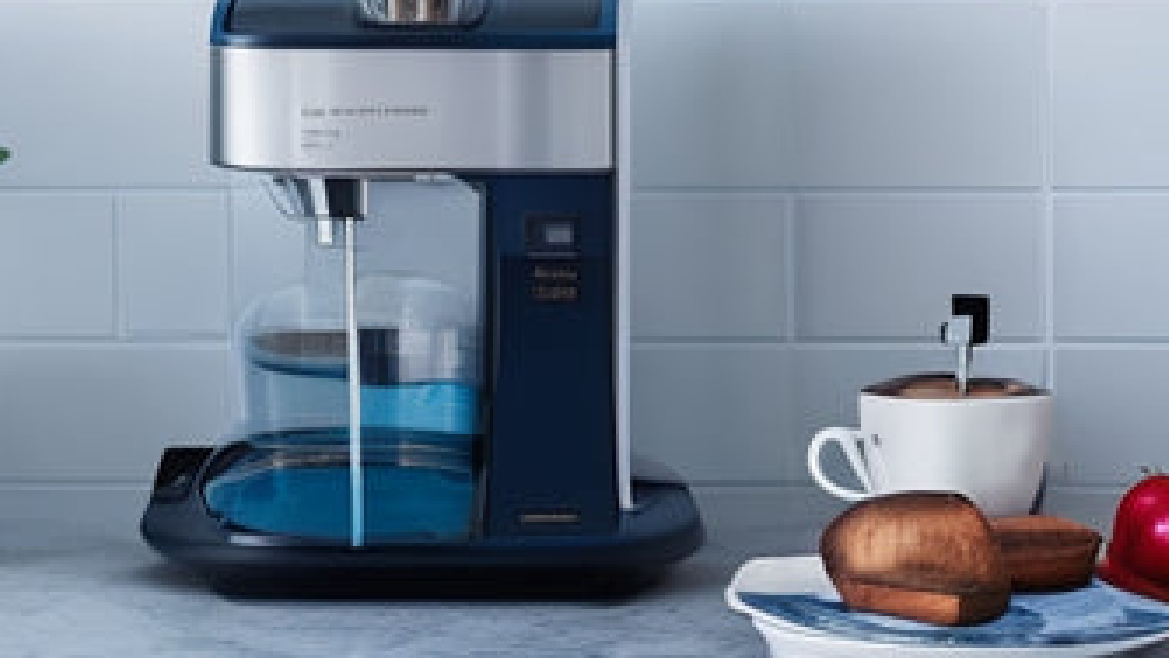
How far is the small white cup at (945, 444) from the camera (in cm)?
181.7
